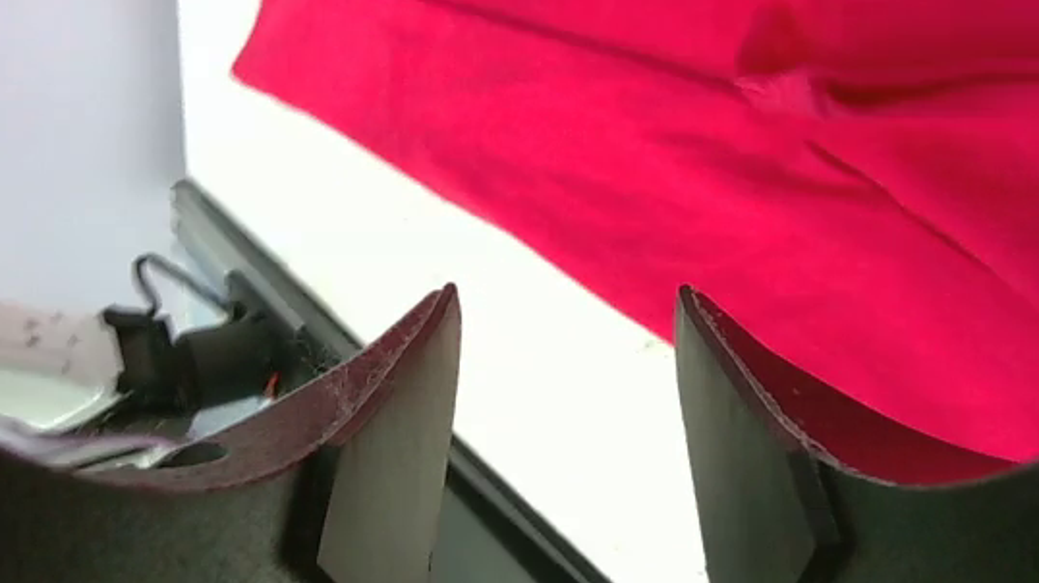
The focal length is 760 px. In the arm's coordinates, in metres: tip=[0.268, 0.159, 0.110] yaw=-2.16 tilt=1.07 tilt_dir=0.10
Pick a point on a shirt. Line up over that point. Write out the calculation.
Shirt: at (734, 27)
Going straight down, the gripper lands at: (828, 248)
Error right in the picture ≈ -0.031 m
Error up in the picture ≈ 0.062 m
Picture right, in the arm's axes = (cos(yaw), sin(yaw)) = (cos(-2.16), sin(-2.16)) = (-0.556, -0.831)
Picture up, in the arm's axes = (-sin(yaw), cos(yaw)) = (0.831, -0.556)
Move = error right · picture right + error up · picture up = -0.031 · (-0.556, -0.831) + 0.062 · (0.831, -0.556) = (0.069, -0.009) m
New position = tip + move = (0.268, 0.159) + (0.069, -0.009) = (0.337, 0.150) m
Length of the move = √(0.069² + (-0.009)²) = 0.070 m
Already lined up (within 0.02 m)? 0.070 ≥ 0.02, so no
